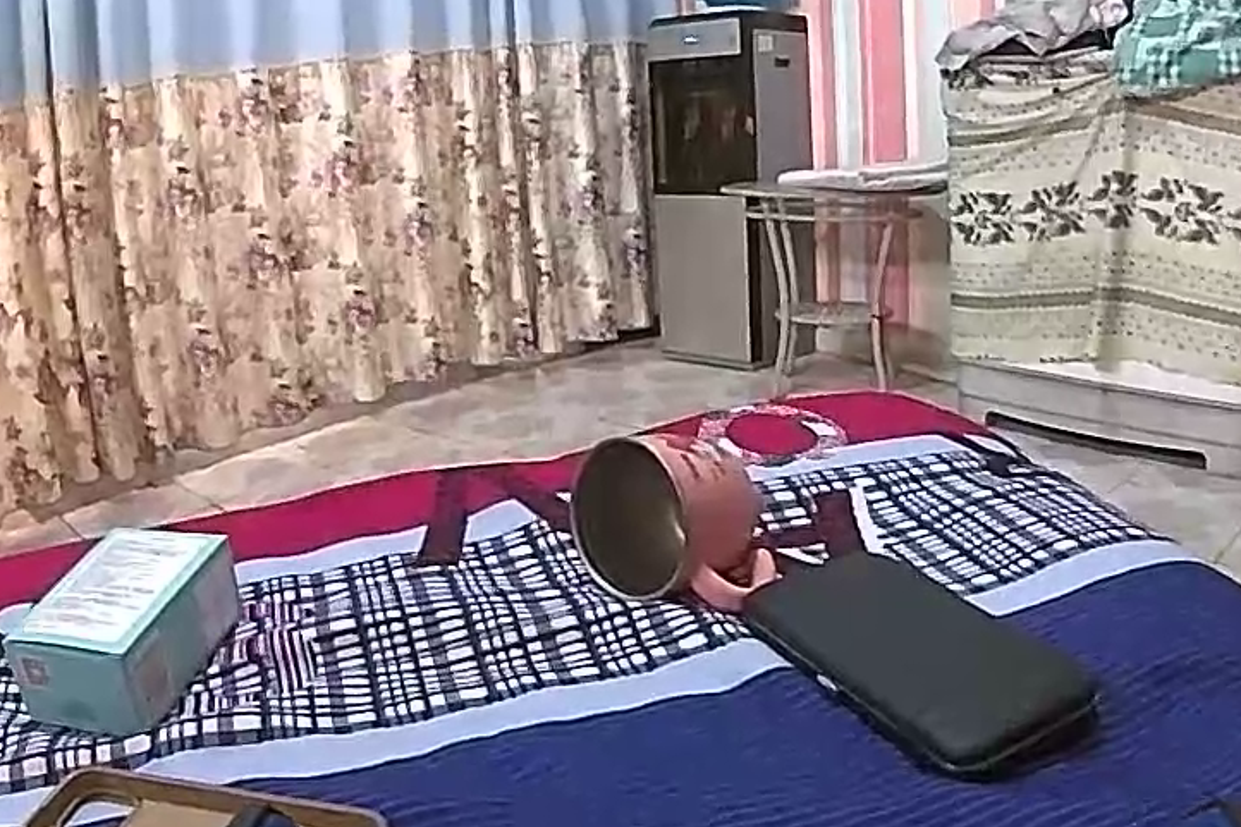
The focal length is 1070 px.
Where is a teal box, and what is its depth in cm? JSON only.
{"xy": [140, 612], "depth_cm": 41.2}
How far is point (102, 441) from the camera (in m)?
2.19
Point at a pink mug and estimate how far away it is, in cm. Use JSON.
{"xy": [666, 513], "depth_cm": 49.6}
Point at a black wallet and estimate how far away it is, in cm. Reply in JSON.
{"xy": [942, 674], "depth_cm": 41.3}
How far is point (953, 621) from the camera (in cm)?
44.8
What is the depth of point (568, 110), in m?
2.93
